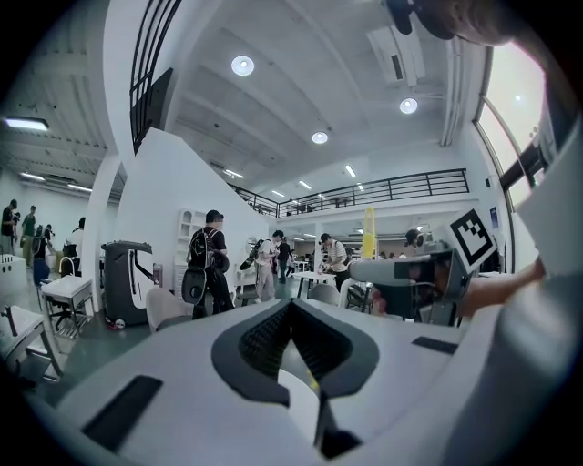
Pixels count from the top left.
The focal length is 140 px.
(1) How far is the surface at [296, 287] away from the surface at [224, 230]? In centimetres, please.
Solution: 291.3 centimetres
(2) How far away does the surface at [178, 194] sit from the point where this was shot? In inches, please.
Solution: 94.9 inches
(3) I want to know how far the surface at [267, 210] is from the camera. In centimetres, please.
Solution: 655.1 centimetres
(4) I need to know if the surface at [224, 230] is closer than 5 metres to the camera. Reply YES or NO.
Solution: YES
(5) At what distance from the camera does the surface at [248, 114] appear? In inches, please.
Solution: 162.7 inches
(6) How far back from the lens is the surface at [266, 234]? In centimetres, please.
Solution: 442.1 centimetres
